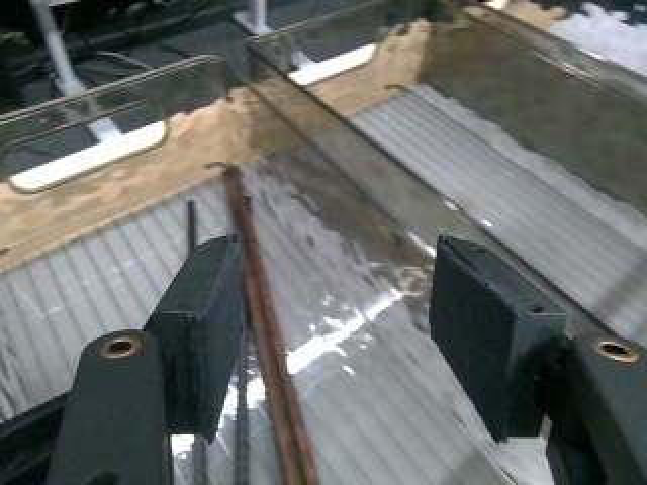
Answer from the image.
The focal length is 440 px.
Along the viewing direction, how far away is the surface at column 9, row 102? (Unit: cm)
=> 113.2
Report the depth value at the chopsticks at column 267, row 334. (Unit: cm)
=> 21.4
What's the distance from my viewpoint to the surface at column 154, row 162? (Unit: cm)
=> 24.9
How far off is the surface at column 514, row 287 from whoever took this picture? (Unit: cm)
=> 8.0
Less than 20 cm from the camera: is that where the surface at column 464, row 316 is? (Y/N)
=> Y
From the camera, how far is the surface at column 447, row 322? (Unit: cm)
=> 9.5
Compute the depth of the surface at column 5, row 166 in camera coordinates. (Unit: cm)
=> 19.8
does the camera sit more than 30 cm from the surface at column 425, row 425
(Y/N)
=> N
